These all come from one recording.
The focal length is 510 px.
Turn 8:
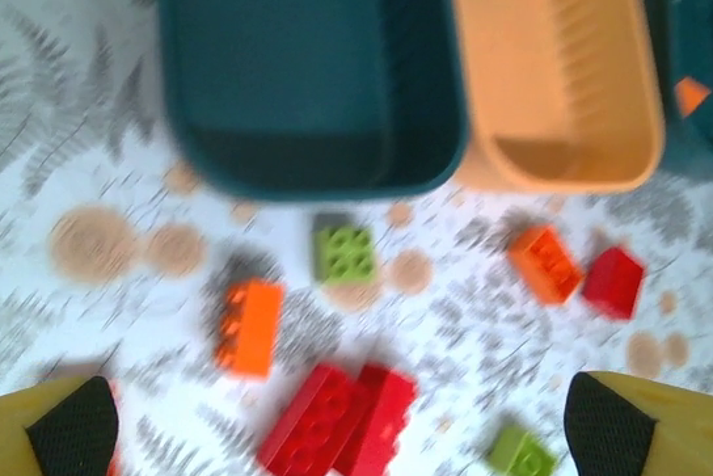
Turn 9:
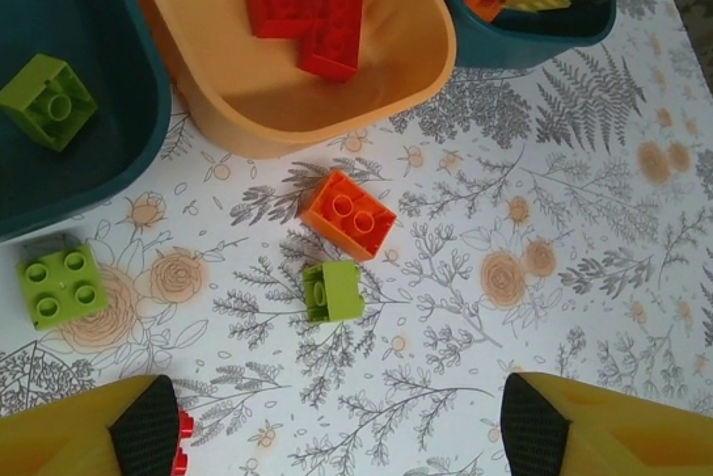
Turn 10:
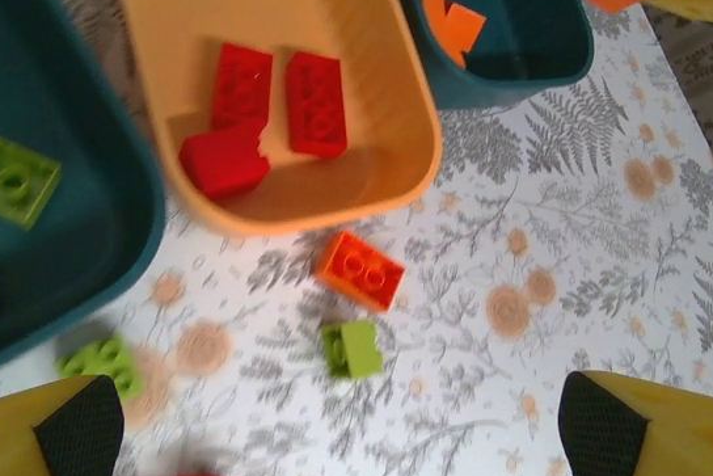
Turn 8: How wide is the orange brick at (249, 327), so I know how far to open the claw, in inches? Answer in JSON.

{"result_in": 1.2}

